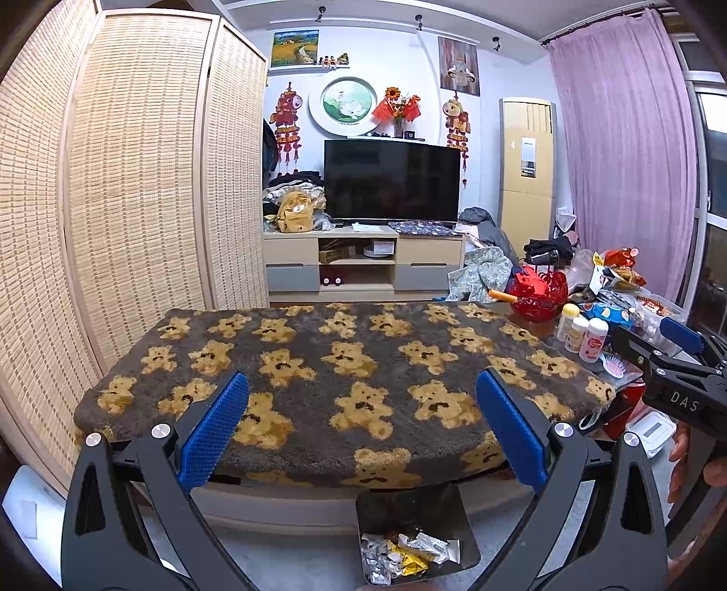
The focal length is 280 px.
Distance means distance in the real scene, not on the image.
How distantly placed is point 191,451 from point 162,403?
0.48m

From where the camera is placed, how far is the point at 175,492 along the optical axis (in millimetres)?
44

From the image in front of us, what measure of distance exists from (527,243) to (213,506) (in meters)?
2.38

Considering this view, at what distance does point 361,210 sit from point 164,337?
1714 mm

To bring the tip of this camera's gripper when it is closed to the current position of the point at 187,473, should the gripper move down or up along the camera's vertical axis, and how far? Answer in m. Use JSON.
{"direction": "down", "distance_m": 0.018}

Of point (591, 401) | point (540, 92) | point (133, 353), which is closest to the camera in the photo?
point (591, 401)

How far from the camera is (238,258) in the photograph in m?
1.09

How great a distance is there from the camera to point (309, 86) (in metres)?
1.81

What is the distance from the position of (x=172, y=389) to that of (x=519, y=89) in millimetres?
3100

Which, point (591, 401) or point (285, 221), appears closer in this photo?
point (591, 401)

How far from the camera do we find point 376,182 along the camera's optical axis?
6.579 feet

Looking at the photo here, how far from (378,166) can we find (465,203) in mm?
856

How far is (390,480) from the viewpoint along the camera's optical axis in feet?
1.19

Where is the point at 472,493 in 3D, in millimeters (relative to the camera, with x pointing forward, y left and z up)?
(520, -265, -489)

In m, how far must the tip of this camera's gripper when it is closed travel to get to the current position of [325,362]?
0.45

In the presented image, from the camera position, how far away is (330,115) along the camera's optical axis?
1.93 m

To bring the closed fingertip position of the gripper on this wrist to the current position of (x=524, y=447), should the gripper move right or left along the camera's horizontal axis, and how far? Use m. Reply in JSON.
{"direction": "right", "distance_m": 0.051}

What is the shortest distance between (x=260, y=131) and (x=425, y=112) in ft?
5.01

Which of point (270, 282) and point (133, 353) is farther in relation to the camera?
point (270, 282)

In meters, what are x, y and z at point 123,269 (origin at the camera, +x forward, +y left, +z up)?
(0.603, 0.718, 0.071)

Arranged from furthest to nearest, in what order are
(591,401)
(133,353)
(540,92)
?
(540,92) > (133,353) > (591,401)

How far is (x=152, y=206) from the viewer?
25.25 inches

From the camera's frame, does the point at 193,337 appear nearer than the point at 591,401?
No

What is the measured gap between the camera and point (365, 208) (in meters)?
2.06

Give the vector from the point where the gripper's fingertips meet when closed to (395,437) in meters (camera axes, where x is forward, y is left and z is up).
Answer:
(0.247, -0.046, -0.180)

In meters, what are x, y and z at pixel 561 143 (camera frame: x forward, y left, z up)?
(1.701, -1.690, 1.278)

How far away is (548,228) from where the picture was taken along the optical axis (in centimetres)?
179.1
